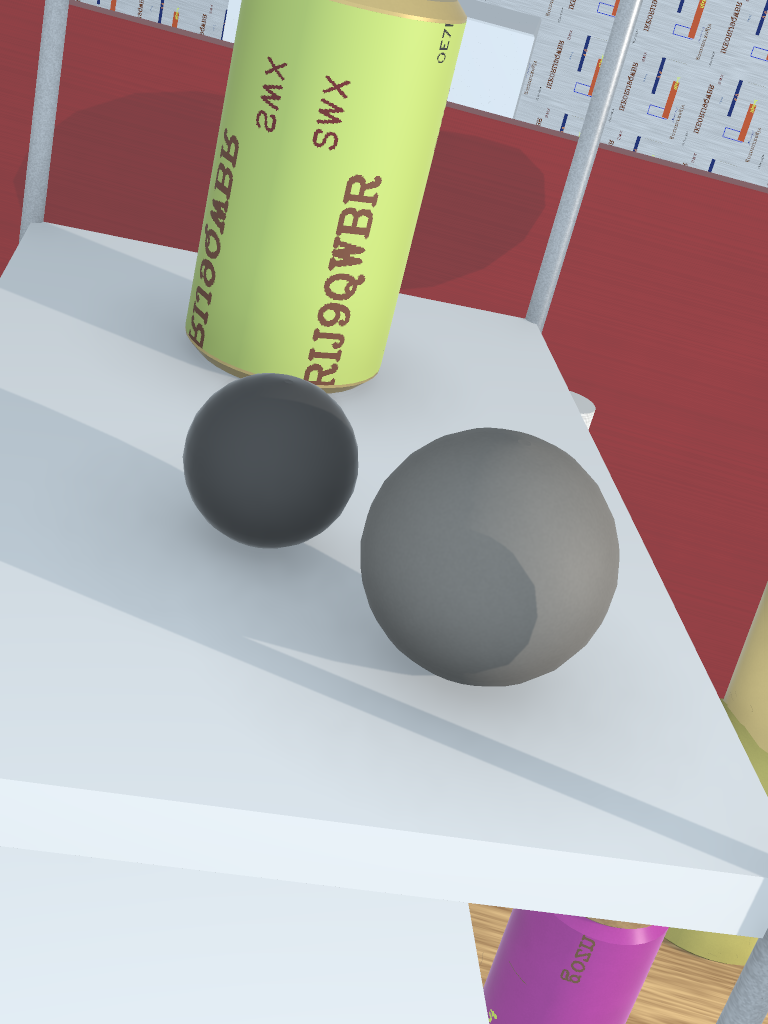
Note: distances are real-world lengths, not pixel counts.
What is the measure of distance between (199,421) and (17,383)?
0.091 m

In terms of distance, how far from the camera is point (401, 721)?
11.06 inches

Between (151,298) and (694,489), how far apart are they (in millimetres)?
565

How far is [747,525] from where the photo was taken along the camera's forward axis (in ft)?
3.101

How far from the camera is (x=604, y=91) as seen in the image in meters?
0.497

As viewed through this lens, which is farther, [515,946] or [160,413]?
[515,946]

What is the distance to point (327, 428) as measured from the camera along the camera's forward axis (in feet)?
1.021

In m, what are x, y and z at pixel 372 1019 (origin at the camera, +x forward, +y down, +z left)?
(0.438, 0.167, 0.004)

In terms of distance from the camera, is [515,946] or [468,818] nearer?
[468,818]

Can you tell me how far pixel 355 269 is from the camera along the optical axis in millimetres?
402

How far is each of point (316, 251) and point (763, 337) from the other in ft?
1.845

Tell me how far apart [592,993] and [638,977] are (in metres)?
0.023

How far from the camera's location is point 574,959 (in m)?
0.593

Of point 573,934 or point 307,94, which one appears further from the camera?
point 573,934

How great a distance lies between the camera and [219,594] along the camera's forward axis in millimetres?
308

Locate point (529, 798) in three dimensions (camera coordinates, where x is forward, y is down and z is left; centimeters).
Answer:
(26.8, 5.8, -2.9)

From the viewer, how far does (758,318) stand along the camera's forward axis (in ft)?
2.888
